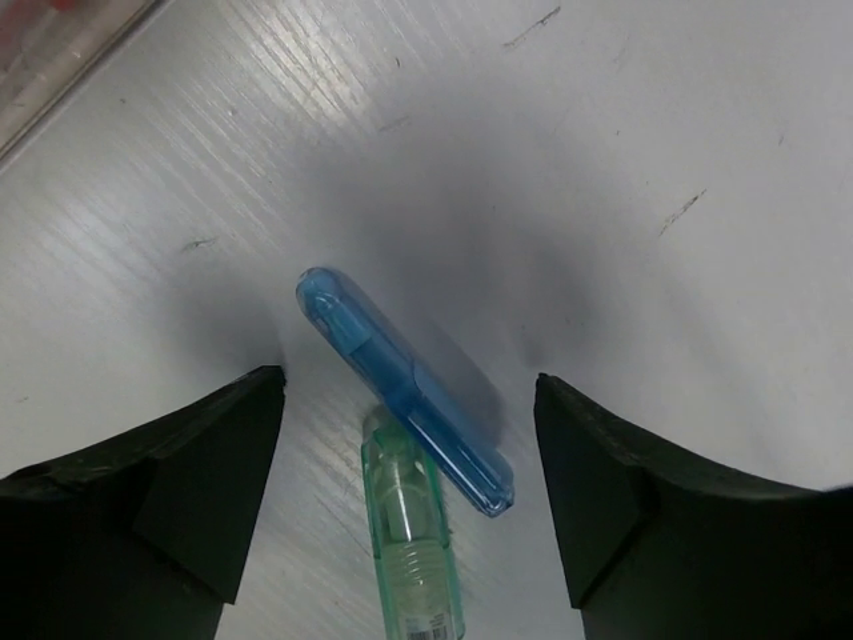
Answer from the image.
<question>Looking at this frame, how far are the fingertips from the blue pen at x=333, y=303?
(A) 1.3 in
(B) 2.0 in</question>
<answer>A</answer>
